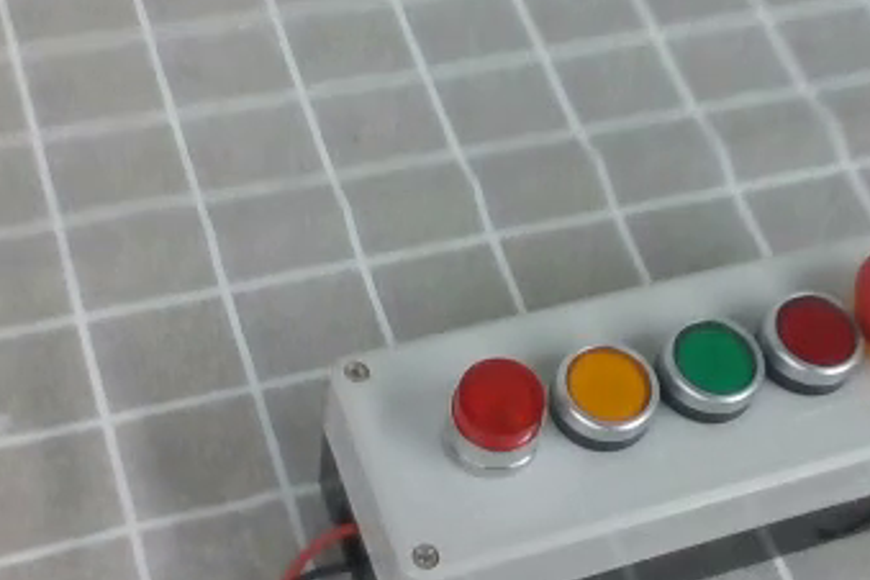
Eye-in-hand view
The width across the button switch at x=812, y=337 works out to 29 millimeters.
